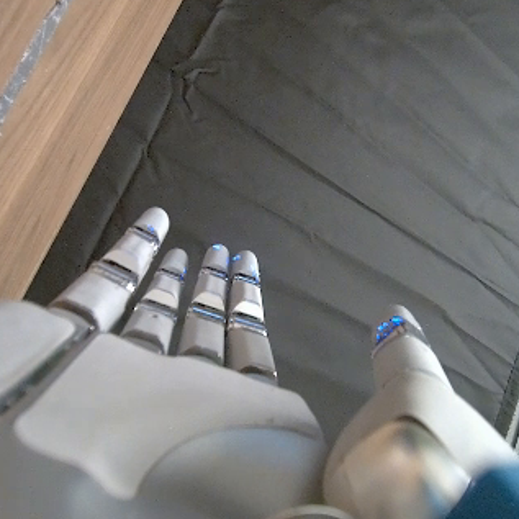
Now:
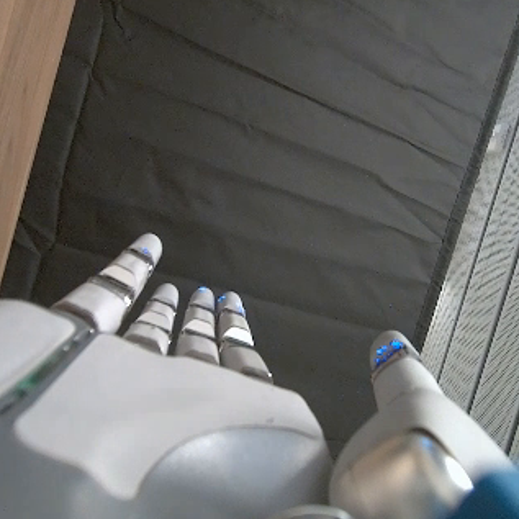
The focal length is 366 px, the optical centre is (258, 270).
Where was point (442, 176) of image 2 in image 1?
[507, 318]
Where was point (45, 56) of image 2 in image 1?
[100, 125]
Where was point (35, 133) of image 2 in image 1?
[66, 208]
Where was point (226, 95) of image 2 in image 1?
[292, 199]
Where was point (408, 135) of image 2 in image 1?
[475, 269]
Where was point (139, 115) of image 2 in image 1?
[193, 205]
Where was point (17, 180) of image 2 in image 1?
[31, 263]
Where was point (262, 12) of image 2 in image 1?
[341, 120]
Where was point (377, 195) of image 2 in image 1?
[440, 331]
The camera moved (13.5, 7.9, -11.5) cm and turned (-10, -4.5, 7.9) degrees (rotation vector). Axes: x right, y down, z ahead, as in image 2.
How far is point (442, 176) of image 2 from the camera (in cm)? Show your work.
In image 1: (507, 318)
Lens distortion: small, but non-square pixels can throw off triangulation
Depth by eye ~ 76.4 cm
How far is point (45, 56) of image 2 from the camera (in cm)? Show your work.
In image 1: (100, 125)
Lens distortion: small, but non-square pixels can throw off triangulation
Depth by eye ~ 55.9 cm
